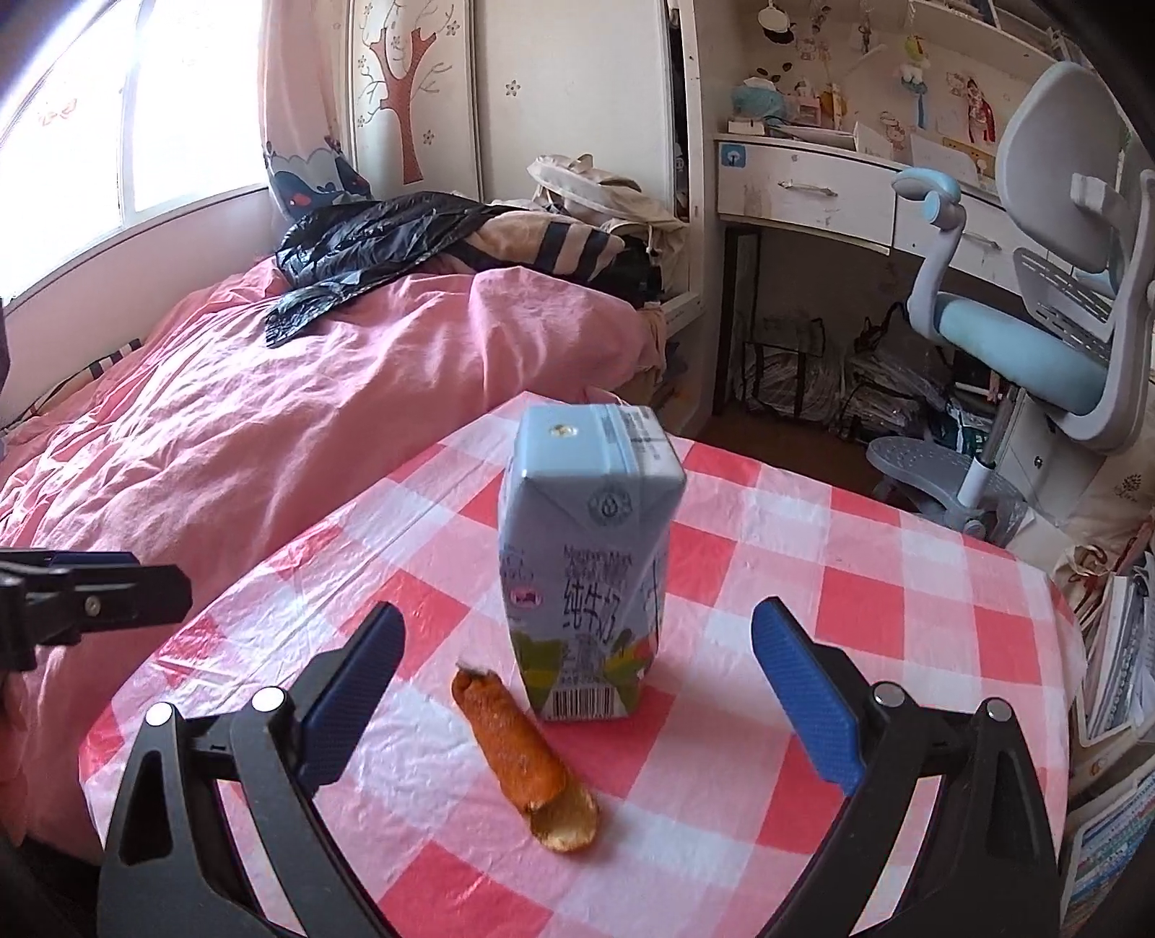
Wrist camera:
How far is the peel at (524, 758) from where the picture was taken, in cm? That's 14.6 centimetres.
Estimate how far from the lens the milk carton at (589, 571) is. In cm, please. I'd estimate 12.9 centimetres.
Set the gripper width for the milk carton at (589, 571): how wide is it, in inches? 2.1 inches, roughly.
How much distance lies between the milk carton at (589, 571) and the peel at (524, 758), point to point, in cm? That's roughly 8.5 centimetres.
